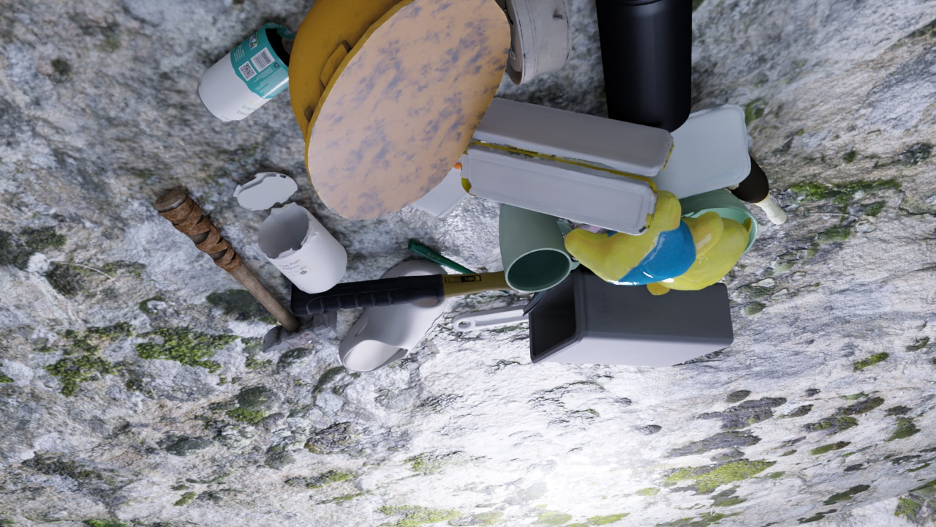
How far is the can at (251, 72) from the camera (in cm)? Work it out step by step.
Opposite edges: (204, 104), (294, 35)
Real span ≈ 10.8 cm
Span in pixels = √((294 − 204)² + (104 − 35)²) = 113 px
Focal length ≈ 670 px
Distance from the camera = focal length × real span / span in pixels = 670 × 10.8 / 113 = 64.0 cm
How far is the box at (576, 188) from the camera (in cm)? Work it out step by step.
Opposite edges: (462, 156), (656, 199)
Real span ≈ 20.5 cm
Span in pixels = √((656 − 462)² + (199 − 156)²) = 199 px
Distance from the camera = focal length × real span / span in pixels = 670 × 20.5 / 199 = 69.0 cm
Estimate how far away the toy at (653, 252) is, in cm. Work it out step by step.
Opposite edges: (571, 230), (720, 278)
Real span ≈ 18.0 cm
Span in pixels = √((720 − 571)² + (278 − 230)²) = 157 px
Distance from the camera = focal length × real span / span in pixels = 670 × 18.0 / 157 = 76.8 cm
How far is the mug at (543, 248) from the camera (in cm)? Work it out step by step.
Opposite edges: (532, 211), (532, 292)
Real span ≈ 10.3 cm
Span in pixels = 292 − 211 = 81 px
Distance from the camera = focal length × real span / span in pixels = 670 × 10.3 / 81 = 85.2 cm
